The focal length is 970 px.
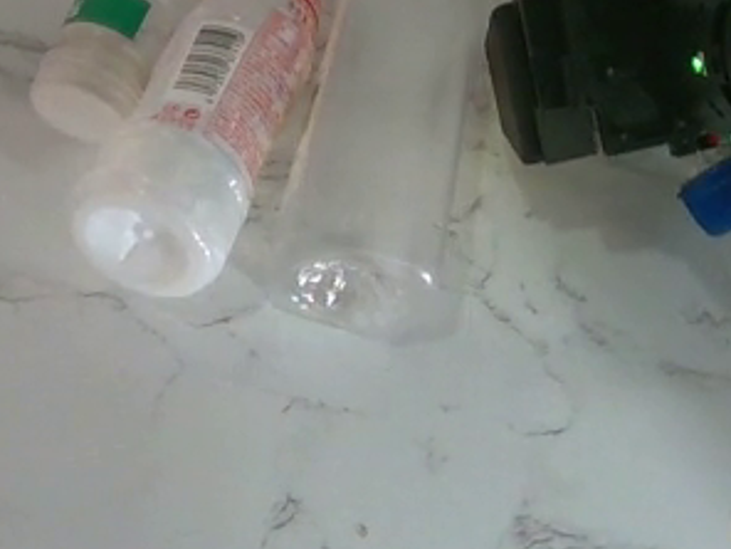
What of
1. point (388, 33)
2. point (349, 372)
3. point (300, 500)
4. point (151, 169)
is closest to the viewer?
point (151, 169)

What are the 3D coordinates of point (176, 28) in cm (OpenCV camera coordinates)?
(-7.1, -9.3, 35.4)

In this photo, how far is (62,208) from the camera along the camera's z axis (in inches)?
13.87

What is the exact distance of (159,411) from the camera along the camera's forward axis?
12.99 inches

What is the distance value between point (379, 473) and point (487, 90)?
0.188m

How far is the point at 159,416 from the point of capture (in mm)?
329

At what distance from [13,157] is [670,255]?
0.276 metres

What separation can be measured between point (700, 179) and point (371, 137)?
13.5cm

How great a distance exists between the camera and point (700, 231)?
1.447 feet

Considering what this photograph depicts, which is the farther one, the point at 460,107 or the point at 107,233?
the point at 460,107

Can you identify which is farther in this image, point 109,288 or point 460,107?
point 460,107

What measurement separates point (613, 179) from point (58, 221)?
24.2 cm

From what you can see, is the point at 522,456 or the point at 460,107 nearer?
the point at 522,456

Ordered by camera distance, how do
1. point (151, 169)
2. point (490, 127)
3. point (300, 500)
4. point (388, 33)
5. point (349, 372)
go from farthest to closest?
point (490, 127), point (388, 33), point (349, 372), point (300, 500), point (151, 169)

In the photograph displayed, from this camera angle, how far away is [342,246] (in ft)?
1.142

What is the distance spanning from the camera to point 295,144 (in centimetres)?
38.4

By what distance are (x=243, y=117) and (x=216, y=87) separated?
0.59 inches

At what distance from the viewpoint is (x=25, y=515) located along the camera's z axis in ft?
0.990

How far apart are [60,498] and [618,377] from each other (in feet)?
0.707

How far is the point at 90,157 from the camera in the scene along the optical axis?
367mm

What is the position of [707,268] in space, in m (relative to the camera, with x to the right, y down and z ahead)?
(0.146, -0.004, 0.432)

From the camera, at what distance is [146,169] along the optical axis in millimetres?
301

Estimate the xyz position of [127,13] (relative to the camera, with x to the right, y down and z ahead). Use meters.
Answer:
(-0.089, -0.097, 0.348)
